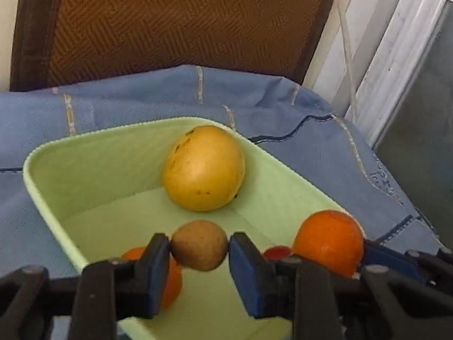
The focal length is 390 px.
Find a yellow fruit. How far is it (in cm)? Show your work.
Location: (205, 166)
Edges: (182, 207), (228, 133)
Apparent size = √((228 − 182)² + (207 − 133)²) = 87 px
Real size ≈ 6.0 cm
Distance from the camera = focal length × real size ÷ apparent size = 390 × 6.0 ÷ 87 = 26.9 cm
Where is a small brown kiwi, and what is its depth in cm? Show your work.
Location: (199, 244)
Edges: (199, 220), (199, 270)
Apparent size = 270 − 220 = 50 px
Real size ≈ 1.9 cm
Distance from the camera = focal length × real size ÷ apparent size = 390 × 1.9 ÷ 50 = 14.8 cm
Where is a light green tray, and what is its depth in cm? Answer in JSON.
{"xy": [97, 189], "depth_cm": 26.1}
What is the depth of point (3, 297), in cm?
8.0
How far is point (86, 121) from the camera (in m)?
0.32
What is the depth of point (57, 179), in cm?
23.3
